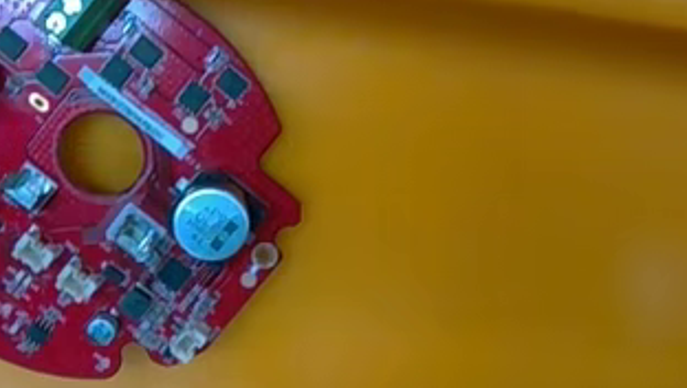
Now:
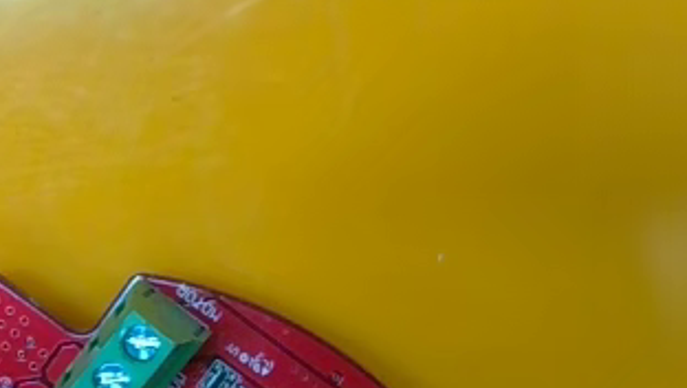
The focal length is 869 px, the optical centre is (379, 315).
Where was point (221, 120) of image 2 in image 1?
[407, 265]
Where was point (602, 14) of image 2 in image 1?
[599, 255]
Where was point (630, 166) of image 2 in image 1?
[595, 325]
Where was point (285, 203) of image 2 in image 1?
[426, 308]
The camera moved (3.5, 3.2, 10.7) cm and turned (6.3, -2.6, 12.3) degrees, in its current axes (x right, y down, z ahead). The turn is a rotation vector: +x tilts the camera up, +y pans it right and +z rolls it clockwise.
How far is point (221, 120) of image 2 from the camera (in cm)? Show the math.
Match in image 1: (407, 265)
Lens distortion: small
Corrected for the turn = (407, 265) rotated by (-6.3, 2.6, -12.3) degrees = (445, 351)
Shift in y = 351 − 120 = 231 px
Pixels from centre = 351 − 315 = 36 px
Depth = (focal length × move down − pixels from centre × move ahead) ÷ shift = (869 × 3.2 − 36 × 10.7) ÷ 231 = (2780.8 − 385.2) ÷ 231 = 2395.6 ÷ 231 = 10.4 cm
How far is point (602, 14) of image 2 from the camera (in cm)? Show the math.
Match in image 1: (599, 255)
Lens distortion: small
Corrected for the turn = (599, 255) rotated by (-6.3, 2.6, -12.3) degrees = (632, 300)
Shift in y = 300 − 14 = 286 px
Pixels from centre = 300 − 315 = -15 px
Depth = (focal length × move down − pixels from centre × move ahead) ÷ shift = (869 × 3.2 − (-15) × 10.7) ÷ 286 = (2780.8 − (-160.5)) ÷ 286 = 2941.3 ÷ 286 = 10.3 cm
